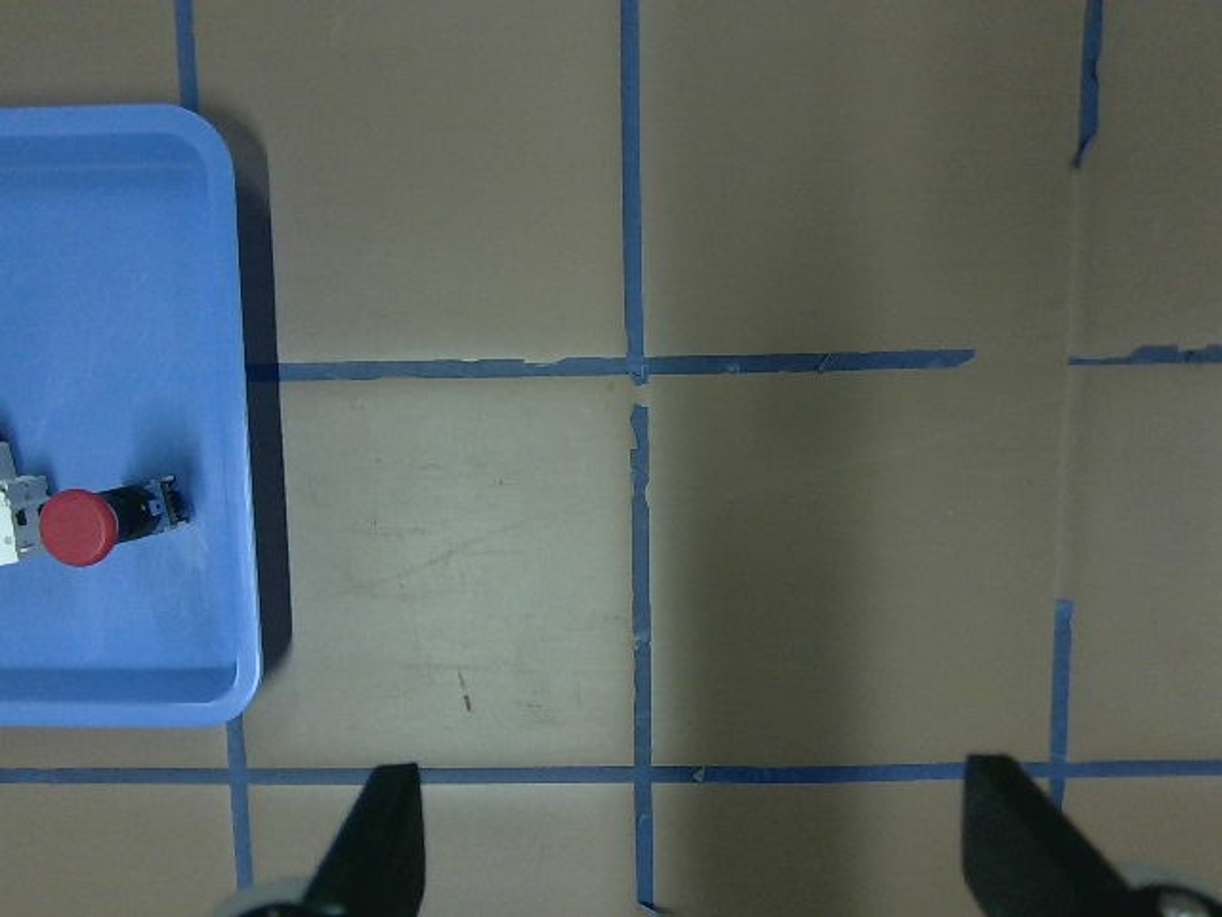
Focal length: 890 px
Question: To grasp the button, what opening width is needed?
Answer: Around 40 mm

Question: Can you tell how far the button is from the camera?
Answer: Around 434 mm

